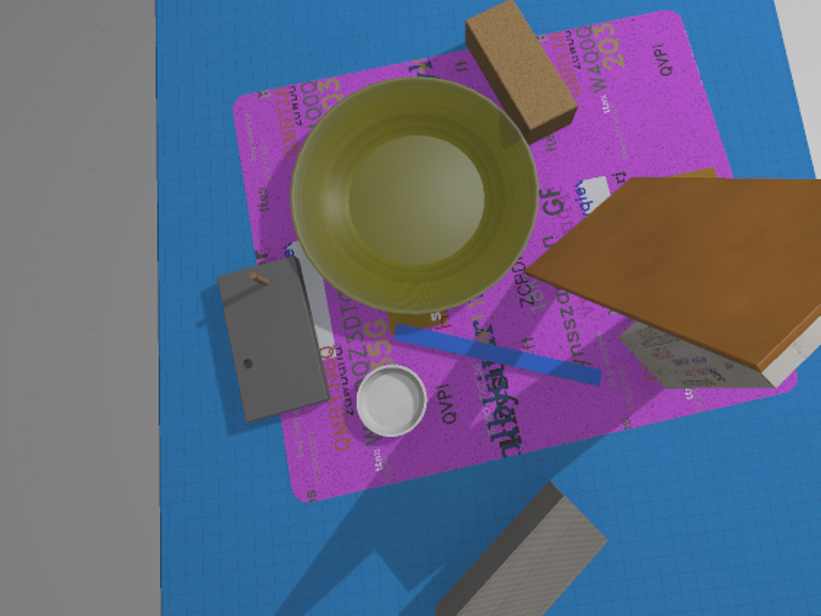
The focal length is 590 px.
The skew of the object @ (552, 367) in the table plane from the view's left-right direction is 14 deg.
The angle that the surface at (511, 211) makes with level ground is 30 deg.
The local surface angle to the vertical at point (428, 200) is 90 deg.
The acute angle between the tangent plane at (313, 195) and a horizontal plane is 30 deg.
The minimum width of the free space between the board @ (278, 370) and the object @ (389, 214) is 0.5 inches.
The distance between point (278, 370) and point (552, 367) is 7.7 inches.
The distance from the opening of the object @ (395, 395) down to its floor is 0.3 inches.
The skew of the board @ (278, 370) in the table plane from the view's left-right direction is 75 deg.
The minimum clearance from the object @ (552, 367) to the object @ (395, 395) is 0.7 inches.
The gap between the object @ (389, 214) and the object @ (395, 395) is 1.5 inches.
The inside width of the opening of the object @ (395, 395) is 1.8 inches.
